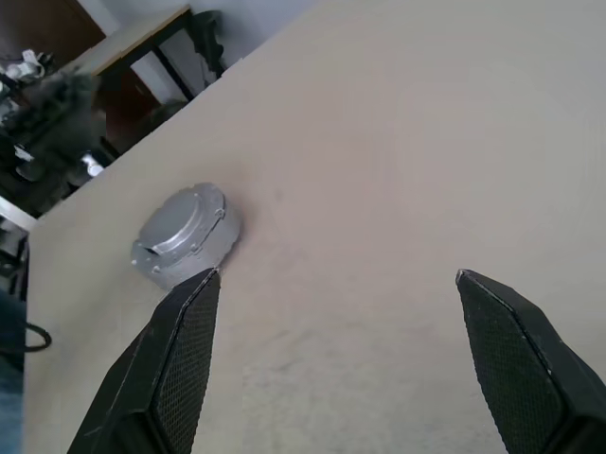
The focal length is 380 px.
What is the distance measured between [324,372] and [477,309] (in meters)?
0.11

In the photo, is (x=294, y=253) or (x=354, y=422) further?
(x=294, y=253)

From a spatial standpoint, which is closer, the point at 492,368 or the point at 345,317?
the point at 492,368

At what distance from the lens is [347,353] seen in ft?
0.61

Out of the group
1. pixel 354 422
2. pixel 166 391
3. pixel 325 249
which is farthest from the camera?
pixel 325 249

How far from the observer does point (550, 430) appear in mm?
62

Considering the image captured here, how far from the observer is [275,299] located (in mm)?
230

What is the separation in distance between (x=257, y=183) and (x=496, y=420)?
28.0 cm

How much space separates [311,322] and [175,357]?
0.14 m

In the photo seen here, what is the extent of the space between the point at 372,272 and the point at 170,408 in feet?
0.53

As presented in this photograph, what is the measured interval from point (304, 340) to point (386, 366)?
4.8 centimetres

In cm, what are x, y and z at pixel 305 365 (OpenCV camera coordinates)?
(0.4, 7.2, 19.2)

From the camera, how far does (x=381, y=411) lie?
0.16 m

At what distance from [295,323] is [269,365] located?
0.03 m

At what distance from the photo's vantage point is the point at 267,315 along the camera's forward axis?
8.83 inches

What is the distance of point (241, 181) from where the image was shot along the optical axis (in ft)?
1.15

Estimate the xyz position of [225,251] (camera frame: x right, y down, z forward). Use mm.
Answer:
(-51, 18, 269)

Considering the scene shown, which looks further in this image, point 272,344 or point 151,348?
point 272,344

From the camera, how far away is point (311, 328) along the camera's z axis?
206 millimetres

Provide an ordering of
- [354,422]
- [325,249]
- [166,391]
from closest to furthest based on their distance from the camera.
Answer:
[166,391] → [354,422] → [325,249]

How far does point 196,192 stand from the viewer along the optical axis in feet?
0.92

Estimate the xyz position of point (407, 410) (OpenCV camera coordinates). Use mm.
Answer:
(46, 77, 155)

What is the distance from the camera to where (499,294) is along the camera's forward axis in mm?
84
